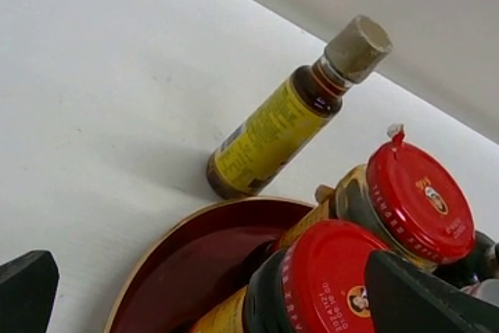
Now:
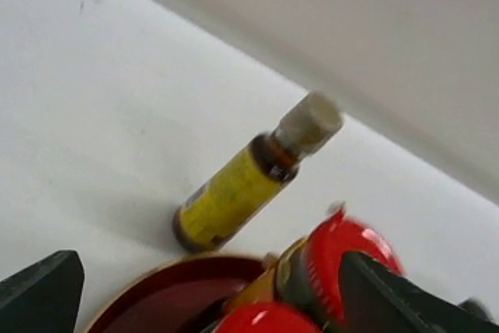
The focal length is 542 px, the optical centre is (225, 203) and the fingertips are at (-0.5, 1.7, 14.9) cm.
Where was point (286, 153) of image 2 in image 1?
[331, 83]
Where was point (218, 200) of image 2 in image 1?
[257, 140]
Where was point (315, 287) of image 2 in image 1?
[382, 210]
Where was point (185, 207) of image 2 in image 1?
[219, 152]
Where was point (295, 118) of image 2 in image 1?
[342, 43]
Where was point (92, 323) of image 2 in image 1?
[136, 270]
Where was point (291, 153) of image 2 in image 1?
[337, 82]
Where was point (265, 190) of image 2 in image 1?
[308, 125]
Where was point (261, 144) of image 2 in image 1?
[303, 76]
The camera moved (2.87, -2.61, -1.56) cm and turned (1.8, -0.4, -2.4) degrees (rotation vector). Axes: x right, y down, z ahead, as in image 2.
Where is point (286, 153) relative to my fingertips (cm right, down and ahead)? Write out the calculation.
Same point in image 1: (331, 83)
Lens distortion: small
Corrected for the turn = (331, 83) rotated by (-1.8, 0.4, 2.4) degrees = (339, 105)
Parallax in x = 339 - 286 = 53 px
Pixels from centre = 339 - 225 = 114 px
Depth = (focal length * move right - pixels from centre * move ahead) / parallax = (542 * 2.87 - 114 * (-1.56)) / 53 = (1555.54 - (-177.84)) / 53 = 1733.38 / 53 = 32.7 cm
Right of the camera = (x - centre x) * depth / focal length = (286 - 225) * 32.7 / 542 = 3.7 cm
Down from the camera = (y - centre y) * depth / focal length = (153 - 203) * 32.7 / 542 = -3.0 cm
From the fingertips = (right, down, depth) - fingertips = (3.7, -3.0, 32.7) - (-0.5, 1.7, 14.9) = (4.2, -4.7, 17.8) cm
Between the fingers? no
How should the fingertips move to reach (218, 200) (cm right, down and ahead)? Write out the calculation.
Same point in image 1: (257, 140)
Lens distortion: small
Corrected for the turn = (257, 140) rotated by (-1.8, 0.4, 2.4) degrees = (263, 159)
Parallax in x = 263 - 218 = 45 px
Pixels from centre = 263 - 225 = 38 px
Depth = (focal length * move right - pixels from centre * move ahead) / parallax = (542 * 2.87 - 38 * (-1.56)) / 45 = (1555.54 - (-59.28)) / 45 = 1614.82 / 45 = 35.9 cm
Right of the camera = (x - centre x) * depth / focal length = (218 - 225) * 35.9 / 542 = -0.5 cm
Down from the camera = (y - centre y) * depth / focal length = (200 - 203) * 35.9 / 542 = -0.2 cm
From the fingertips = (right, down, depth) - fingertips = (-0.5, -0.2, 35.9) - (-0.5, 1.7, 14.9) = (0.0, -1.9, 21.0) cm
Between the fingers? no
